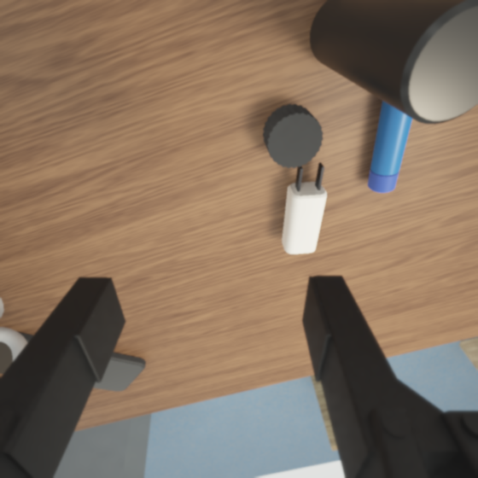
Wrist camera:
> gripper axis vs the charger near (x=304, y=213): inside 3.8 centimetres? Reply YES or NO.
NO
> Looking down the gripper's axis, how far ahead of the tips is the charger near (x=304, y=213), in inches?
approx. 3.5 inches
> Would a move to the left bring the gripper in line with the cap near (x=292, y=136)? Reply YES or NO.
NO
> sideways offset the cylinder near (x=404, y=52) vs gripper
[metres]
right: 0.050 metres
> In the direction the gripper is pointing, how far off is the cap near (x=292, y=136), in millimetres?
approx. 85 millimetres
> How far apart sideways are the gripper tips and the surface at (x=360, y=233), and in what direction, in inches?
right: 4.0 inches
